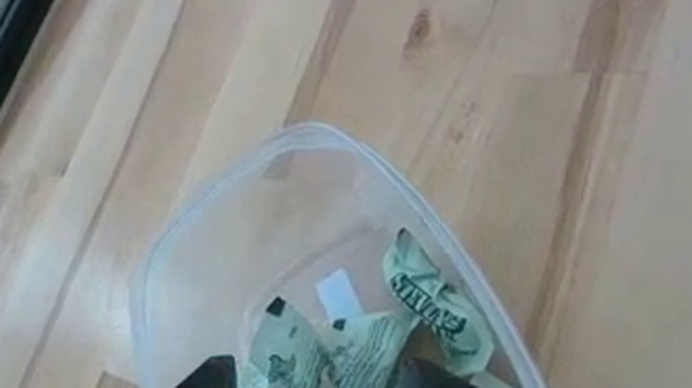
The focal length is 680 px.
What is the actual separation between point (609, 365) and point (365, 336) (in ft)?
0.22

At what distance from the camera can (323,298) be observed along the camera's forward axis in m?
0.23

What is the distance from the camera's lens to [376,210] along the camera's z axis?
0.794 ft

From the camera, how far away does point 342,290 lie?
23.2 centimetres

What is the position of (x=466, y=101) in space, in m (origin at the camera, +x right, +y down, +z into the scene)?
(0.040, -0.031, 0.247)

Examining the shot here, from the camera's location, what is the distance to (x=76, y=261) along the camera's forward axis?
0.30 m

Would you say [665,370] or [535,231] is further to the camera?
[535,231]

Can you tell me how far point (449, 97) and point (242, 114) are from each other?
94 mm

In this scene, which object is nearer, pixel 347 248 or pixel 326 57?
pixel 347 248

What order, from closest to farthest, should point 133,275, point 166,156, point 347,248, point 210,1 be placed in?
1. point 347,248
2. point 133,275
3. point 166,156
4. point 210,1

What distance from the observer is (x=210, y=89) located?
1.035 ft

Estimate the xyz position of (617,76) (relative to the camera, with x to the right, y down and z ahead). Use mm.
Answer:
(82, -35, 225)

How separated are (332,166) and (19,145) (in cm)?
21.4

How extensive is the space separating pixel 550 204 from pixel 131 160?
195 mm

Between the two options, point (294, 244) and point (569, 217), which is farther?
point (294, 244)

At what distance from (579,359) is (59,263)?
234mm

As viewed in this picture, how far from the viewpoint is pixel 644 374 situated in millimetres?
181

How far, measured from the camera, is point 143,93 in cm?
33.8

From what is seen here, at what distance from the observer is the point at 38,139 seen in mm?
366

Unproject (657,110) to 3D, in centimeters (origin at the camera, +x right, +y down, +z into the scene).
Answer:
(8.9, -2.4, 21.4)

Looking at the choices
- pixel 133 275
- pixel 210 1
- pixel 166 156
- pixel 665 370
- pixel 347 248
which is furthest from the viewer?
pixel 210 1

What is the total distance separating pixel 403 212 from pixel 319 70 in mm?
82

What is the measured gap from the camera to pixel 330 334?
218 mm
